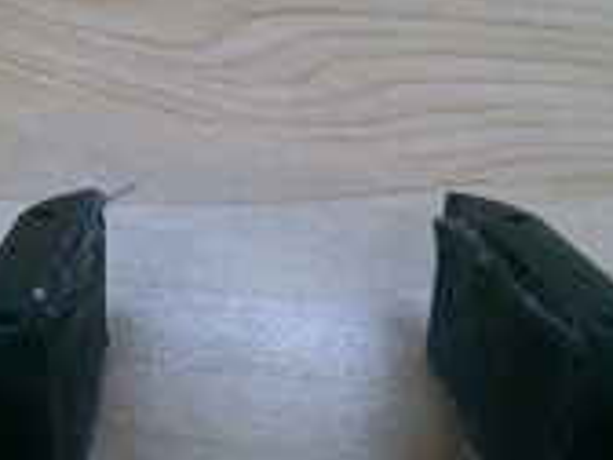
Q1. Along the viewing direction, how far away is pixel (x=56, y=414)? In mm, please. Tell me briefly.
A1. It's about 68mm away.

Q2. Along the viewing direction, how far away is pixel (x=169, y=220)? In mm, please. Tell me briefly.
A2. It's about 117mm away.

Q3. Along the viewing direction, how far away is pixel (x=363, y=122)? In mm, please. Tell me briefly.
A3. It's about 130mm away.

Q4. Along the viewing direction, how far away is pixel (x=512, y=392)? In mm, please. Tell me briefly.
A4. It's about 79mm away.

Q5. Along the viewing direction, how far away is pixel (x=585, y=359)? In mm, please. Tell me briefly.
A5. It's about 69mm away.

